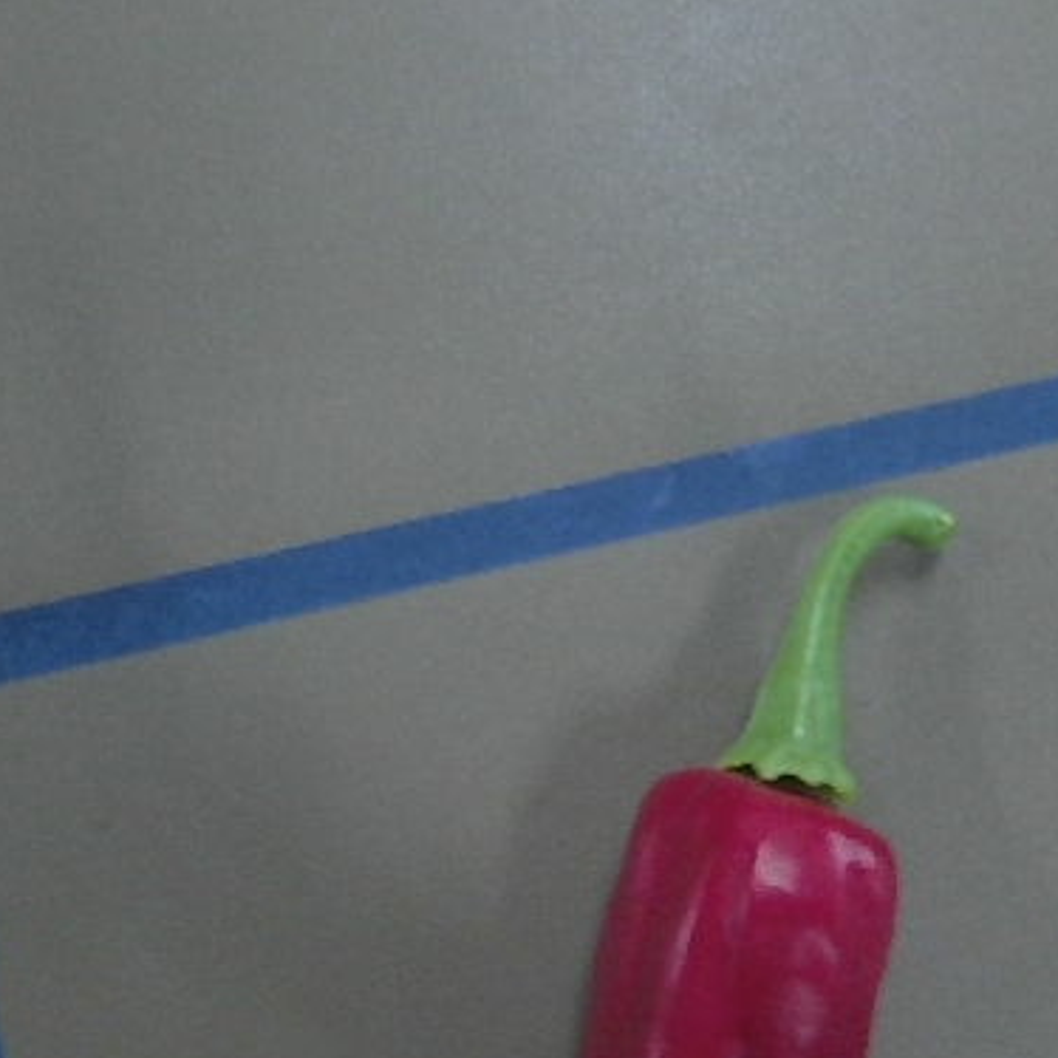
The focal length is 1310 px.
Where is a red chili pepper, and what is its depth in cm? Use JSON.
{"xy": [748, 932], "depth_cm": 15.0}
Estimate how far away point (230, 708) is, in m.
0.185
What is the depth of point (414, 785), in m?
0.184
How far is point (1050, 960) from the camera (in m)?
0.186
